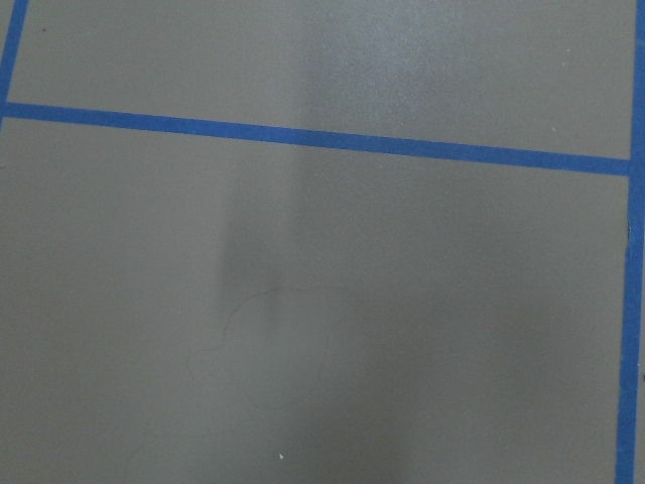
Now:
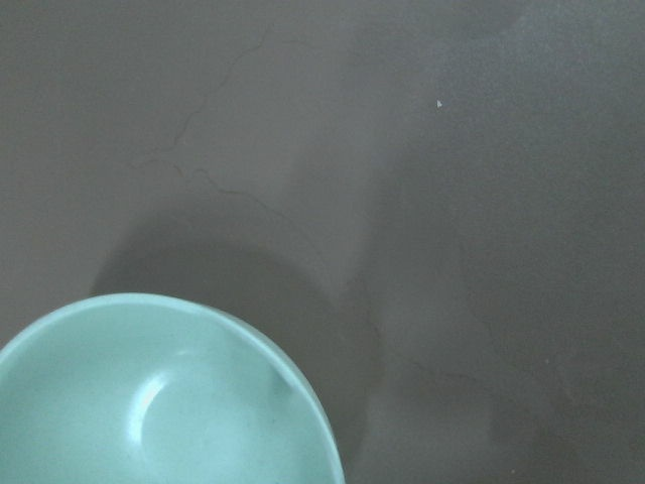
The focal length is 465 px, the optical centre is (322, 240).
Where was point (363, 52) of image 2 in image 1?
[218, 433]
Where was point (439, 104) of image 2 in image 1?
[281, 457]
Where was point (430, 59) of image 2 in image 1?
[265, 427]
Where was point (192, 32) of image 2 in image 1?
[90, 449]
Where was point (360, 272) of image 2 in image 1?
out of view
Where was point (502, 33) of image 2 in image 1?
[307, 396]
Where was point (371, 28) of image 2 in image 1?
[218, 414]
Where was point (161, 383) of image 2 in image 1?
out of view
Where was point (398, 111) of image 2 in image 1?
[254, 470]
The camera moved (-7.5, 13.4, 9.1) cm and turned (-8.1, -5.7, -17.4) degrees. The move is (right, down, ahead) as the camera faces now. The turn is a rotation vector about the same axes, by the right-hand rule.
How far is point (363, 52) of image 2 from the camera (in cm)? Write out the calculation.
Same point in image 1: (218, 433)
Lens distortion: small
With the camera's turn undone = (218, 433) rotated by (8.1, 5.7, 17.4) degrees = (229, 327)
Shift in y = 327 - 52 = 275 px
Pixels from centre = 327 - 240 = 87 px
Depth = (focal length · move down - pixels from centre · move ahead) / shift = (465 · 13.4 - 87 · 9.1) / 275 = (6231 - 791.7) / 275 = 5439.3 / 275 = 19.8 cm
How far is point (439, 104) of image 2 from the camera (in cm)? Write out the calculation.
Same point in image 1: (281, 457)
Lens distortion: small
With the camera's turn undone = (281, 457) rotated by (8.1, 5.7, 17.4) degrees = (278, 367)
Shift in y = 367 - 104 = 263 px
Pixels from centre = 367 - 240 = 127 px
Depth = (focal length · move down - pixels from centre · move ahead) / shift = (465 · 13.4 - 127 · 9.1) / 263 = (6231 - 1155.7) / 263 = 5075.3 / 263 = 19.3 cm
